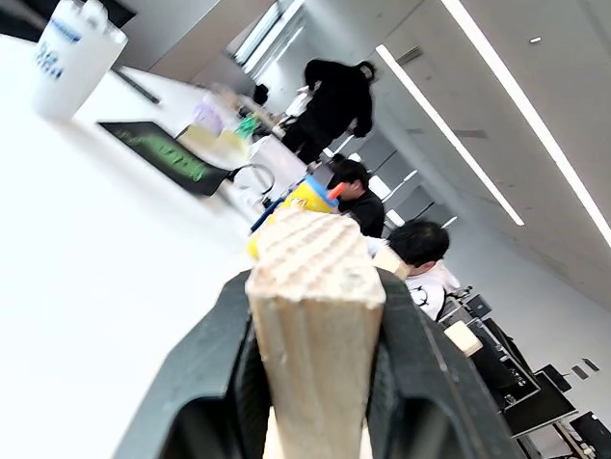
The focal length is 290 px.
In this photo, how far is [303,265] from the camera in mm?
65

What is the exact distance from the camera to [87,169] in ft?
1.410

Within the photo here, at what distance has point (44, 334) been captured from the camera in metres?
0.230

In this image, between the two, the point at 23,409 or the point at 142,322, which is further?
the point at 142,322

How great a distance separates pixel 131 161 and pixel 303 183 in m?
0.307

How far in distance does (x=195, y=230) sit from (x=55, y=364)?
31.2 cm

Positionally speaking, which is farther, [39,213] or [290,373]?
[39,213]

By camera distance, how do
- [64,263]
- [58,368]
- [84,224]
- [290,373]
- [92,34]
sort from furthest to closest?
[92,34]
[84,224]
[64,263]
[58,368]
[290,373]

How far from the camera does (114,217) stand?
39.2 cm

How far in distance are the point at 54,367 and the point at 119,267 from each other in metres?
0.135

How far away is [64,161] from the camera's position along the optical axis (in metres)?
0.406

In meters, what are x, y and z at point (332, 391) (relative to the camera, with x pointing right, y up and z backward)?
(0.006, -0.036, -0.063)

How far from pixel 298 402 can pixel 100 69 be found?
1.836ft

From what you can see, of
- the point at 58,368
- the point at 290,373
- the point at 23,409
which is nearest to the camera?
the point at 290,373

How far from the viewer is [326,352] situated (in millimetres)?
59

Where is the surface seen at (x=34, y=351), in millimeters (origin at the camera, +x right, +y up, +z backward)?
(-203, -91, -216)

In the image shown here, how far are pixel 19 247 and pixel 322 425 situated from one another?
33.3cm

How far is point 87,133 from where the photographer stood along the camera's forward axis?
503 millimetres

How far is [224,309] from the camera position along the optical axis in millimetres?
66

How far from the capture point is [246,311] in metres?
0.065

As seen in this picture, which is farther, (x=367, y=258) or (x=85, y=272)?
(x=85, y=272)

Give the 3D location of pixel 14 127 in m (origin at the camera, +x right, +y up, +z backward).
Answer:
(-0.369, 0.128, -0.385)

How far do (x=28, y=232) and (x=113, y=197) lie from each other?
0.473ft
